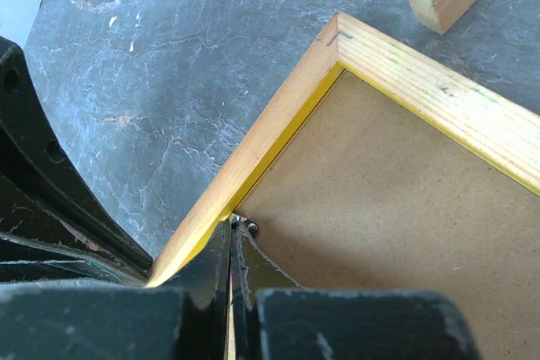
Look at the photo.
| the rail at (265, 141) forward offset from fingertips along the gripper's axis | 26 mm |
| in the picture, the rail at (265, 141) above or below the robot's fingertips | Above |
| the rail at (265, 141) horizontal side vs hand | Right |
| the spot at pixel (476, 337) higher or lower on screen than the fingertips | Lower |
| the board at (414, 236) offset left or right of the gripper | 61 mm to the right |
